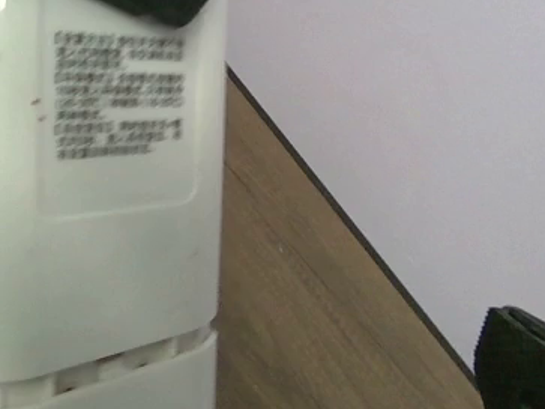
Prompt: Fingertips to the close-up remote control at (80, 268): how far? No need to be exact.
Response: 24 millimetres

